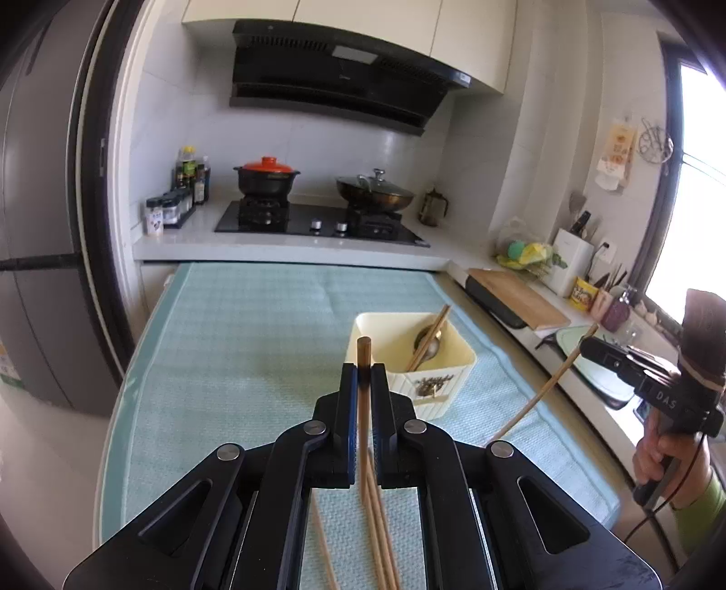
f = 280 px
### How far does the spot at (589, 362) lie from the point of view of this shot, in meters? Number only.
0.499

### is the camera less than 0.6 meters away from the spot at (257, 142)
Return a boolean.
false

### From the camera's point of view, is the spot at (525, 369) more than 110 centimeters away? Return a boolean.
false

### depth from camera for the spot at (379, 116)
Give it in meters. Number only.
1.038

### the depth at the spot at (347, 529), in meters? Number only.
0.243

